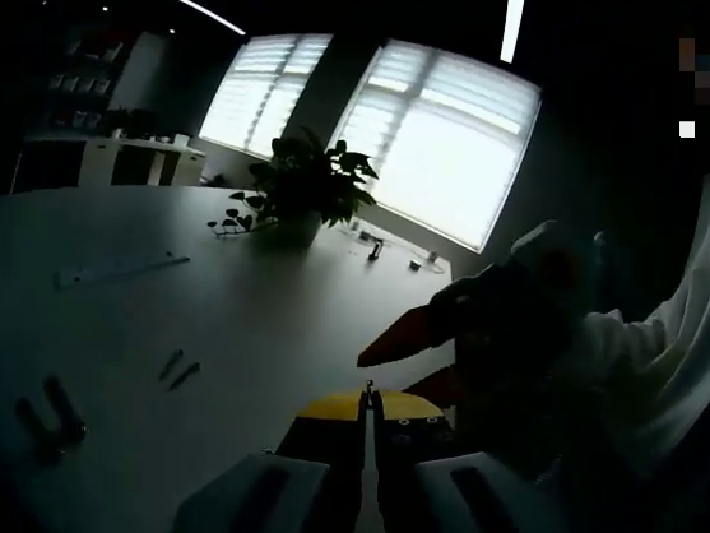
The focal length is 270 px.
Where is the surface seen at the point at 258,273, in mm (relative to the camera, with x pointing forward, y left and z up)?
(554, 208, -14)

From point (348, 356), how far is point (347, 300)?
0.683ft

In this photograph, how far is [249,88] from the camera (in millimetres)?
2820

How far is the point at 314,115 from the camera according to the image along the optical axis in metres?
2.478

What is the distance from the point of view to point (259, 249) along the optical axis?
0.678 m

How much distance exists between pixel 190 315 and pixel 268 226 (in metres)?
0.602

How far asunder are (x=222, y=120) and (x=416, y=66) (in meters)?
2.606

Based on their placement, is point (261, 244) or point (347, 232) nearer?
point (261, 244)

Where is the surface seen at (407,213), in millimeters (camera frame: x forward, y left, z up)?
(2354, -466, 475)

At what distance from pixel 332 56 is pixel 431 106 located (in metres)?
1.292

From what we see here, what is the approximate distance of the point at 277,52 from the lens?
8.592ft

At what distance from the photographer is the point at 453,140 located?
83.02 inches

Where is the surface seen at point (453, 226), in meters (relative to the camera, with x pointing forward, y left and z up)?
(2.230, -0.853, 0.354)

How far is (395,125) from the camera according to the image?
2.265m

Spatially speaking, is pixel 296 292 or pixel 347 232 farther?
pixel 347 232

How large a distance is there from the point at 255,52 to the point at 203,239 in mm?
3789

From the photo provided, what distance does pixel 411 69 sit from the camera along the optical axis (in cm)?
211.0

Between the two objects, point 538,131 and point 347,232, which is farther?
point 538,131

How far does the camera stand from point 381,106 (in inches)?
89.76

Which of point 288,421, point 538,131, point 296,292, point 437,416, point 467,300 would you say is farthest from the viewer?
point 538,131

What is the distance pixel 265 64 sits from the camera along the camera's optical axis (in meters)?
2.696

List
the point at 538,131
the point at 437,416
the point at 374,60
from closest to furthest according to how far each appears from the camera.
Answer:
the point at 437,416 → the point at 538,131 → the point at 374,60

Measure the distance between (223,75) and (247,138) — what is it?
4.581 feet
